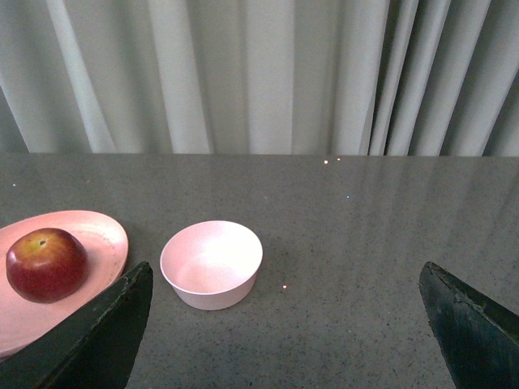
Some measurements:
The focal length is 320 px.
[request] If the gripper were to line up with the bowl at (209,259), would it shift left or right?
[reply] left
[request] how much do we translate the arm in the plane at right angles to the fingers to target the plate at (26,320)
I need it in mm.
[reply] left 267, down 225
[request] In this picture, the apple is left of the gripper or right?
[reply] left
